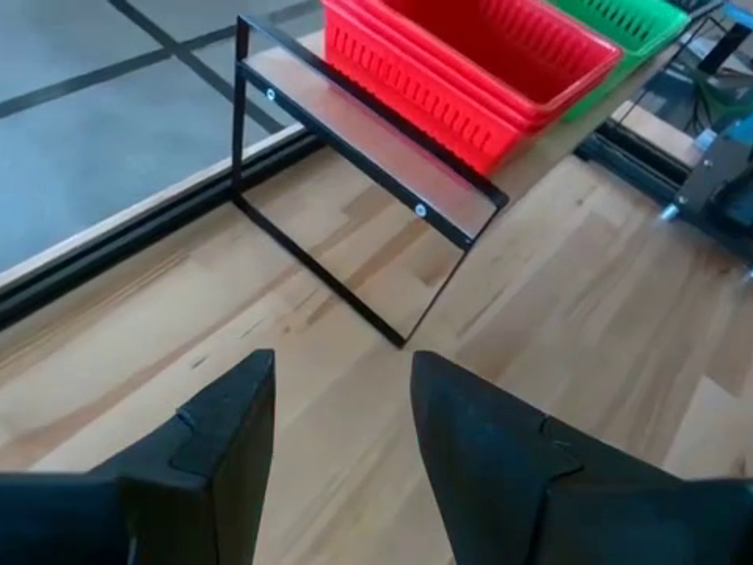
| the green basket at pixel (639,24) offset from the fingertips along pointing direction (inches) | 13.7 |
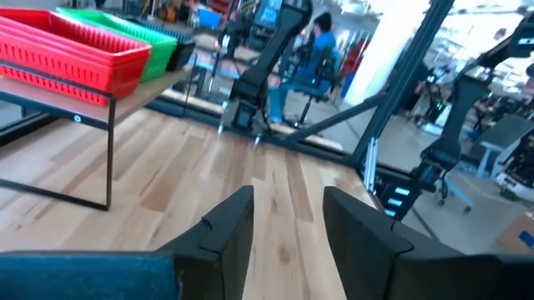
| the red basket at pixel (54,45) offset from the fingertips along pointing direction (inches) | 8.4 |
